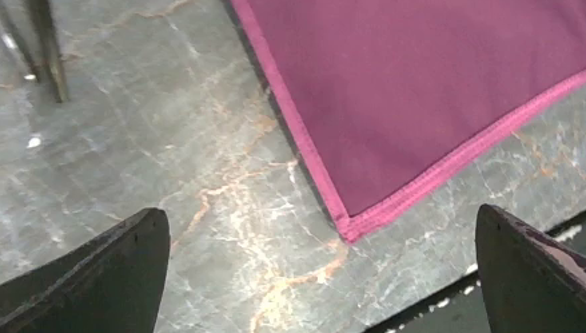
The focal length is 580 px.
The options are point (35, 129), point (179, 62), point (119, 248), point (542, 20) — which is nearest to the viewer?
point (119, 248)

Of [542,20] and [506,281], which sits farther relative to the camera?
[542,20]

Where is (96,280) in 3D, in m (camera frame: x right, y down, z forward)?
(-0.035, 0.020, 0.105)

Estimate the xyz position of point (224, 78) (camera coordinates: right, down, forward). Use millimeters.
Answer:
(-33, -44, 286)

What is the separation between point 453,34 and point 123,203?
210 millimetres

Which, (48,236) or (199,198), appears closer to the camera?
(48,236)

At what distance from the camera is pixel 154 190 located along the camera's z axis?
0.28m

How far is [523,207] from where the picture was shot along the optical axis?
380mm

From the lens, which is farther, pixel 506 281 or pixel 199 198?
pixel 199 198

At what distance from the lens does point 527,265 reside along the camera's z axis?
10.8cm

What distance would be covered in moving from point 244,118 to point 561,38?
0.751 feet

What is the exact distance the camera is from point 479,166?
360mm

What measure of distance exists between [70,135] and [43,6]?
0.06m

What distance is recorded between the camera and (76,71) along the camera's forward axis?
0.849 ft

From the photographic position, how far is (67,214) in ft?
0.87

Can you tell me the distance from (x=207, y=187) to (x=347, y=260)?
0.09 metres

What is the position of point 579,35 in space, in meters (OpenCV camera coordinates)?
(0.197, -0.090, 0.382)

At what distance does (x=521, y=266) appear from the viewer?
11.2 centimetres

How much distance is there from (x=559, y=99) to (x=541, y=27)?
5.2 centimetres

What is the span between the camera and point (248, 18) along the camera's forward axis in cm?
28.4

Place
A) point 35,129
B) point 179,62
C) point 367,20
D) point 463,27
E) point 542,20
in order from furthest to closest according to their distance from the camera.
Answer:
point 542,20 → point 463,27 → point 367,20 → point 179,62 → point 35,129

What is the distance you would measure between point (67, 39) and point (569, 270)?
8.96 inches

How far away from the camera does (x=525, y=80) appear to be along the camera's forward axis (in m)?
0.37
